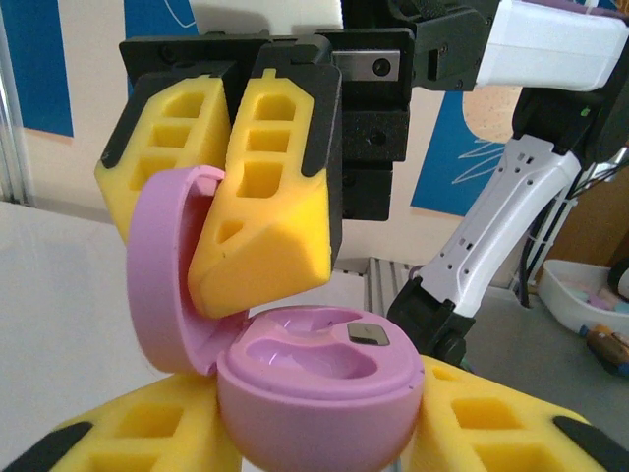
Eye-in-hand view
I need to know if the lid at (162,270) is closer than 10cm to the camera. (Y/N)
Y
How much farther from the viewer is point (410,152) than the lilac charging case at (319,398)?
62.5cm
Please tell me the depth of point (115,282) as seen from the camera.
58.6cm
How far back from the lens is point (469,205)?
71.8cm
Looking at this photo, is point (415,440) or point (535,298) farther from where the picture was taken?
point (535,298)
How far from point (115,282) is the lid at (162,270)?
59.8cm
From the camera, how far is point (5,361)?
43.6cm
